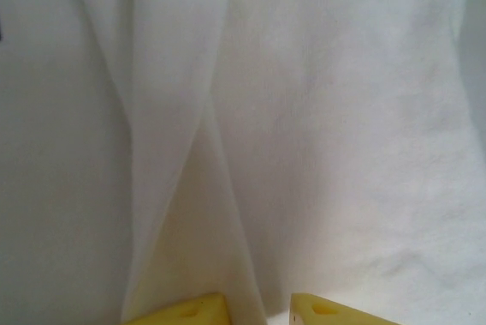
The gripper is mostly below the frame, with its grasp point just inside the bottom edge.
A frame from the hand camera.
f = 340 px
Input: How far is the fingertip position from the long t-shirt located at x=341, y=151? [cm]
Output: 5.3
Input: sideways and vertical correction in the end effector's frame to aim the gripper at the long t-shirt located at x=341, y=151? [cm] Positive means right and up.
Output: [2.7, 3.7]
